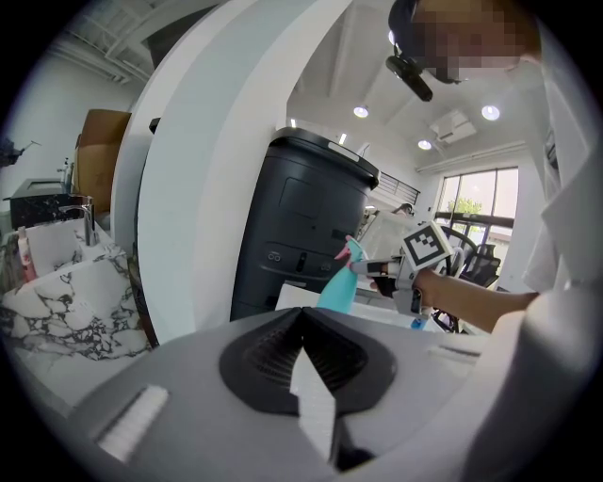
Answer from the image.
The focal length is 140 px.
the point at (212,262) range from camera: 31.4 centimeters
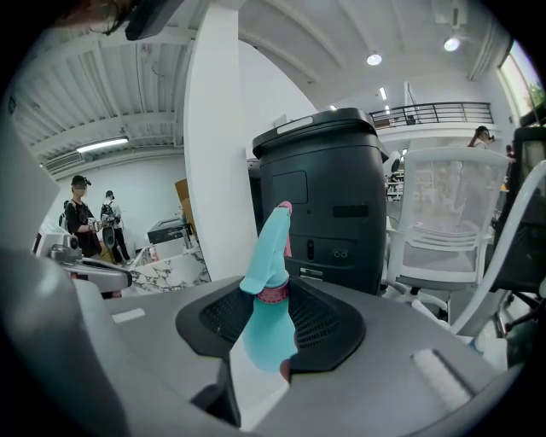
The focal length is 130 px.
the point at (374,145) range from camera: 34.0 centimeters
